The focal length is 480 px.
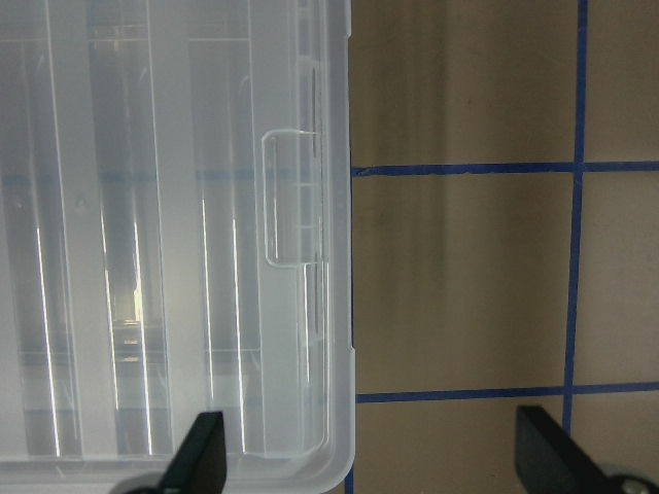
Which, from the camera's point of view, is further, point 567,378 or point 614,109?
point 567,378

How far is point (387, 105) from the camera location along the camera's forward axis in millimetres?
471

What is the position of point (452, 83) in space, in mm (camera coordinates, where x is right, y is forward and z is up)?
(119, 471, 161)

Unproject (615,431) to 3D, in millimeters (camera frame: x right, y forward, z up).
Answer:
(314, 527, -205)

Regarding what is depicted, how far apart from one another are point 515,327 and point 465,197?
0.490ft

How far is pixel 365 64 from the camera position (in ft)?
1.53

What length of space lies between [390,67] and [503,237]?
0.672ft

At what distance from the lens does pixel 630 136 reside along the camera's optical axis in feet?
1.58

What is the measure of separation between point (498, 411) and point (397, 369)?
121mm

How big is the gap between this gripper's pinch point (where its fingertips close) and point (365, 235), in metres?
0.34

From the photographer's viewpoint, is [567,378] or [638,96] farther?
[567,378]

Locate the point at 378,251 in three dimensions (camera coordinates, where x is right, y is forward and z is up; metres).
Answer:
(0.048, 0.490, -0.005)

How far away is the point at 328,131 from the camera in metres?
0.30

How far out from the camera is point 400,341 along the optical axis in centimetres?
50.4

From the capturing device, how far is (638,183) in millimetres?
490

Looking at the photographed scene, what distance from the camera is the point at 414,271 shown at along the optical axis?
19.48 inches

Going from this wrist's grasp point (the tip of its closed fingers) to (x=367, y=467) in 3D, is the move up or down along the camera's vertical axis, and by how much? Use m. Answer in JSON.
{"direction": "down", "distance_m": 0.183}

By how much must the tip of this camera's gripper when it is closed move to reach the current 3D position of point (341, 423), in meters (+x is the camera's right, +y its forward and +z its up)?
(-0.005, 0.171, -0.065)

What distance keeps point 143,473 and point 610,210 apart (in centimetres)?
49.6

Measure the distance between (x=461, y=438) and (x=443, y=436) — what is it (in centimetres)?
2.1

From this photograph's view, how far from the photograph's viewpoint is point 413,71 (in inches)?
18.42

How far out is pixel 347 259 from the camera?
317mm

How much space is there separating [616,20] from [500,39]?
11.7cm

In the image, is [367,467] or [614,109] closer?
[614,109]

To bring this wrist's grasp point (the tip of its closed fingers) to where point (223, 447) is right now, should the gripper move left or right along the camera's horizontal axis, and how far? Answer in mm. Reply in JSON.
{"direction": "left", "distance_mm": 45}
